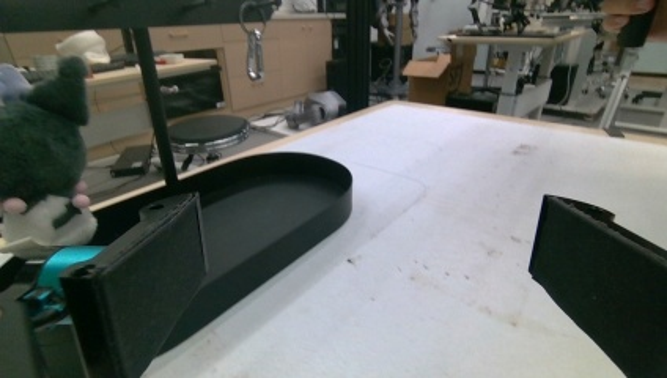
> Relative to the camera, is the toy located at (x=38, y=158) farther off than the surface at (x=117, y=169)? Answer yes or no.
no
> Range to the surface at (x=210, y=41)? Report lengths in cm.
264.3 cm, roughly.
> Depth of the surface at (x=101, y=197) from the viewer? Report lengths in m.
Somewhere near 1.812 m.
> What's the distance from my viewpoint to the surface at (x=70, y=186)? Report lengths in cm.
That's 22.3 cm.
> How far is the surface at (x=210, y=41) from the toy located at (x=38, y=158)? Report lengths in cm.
About 279.5 cm.
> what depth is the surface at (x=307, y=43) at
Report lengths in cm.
I'd estimate 339.8 cm.
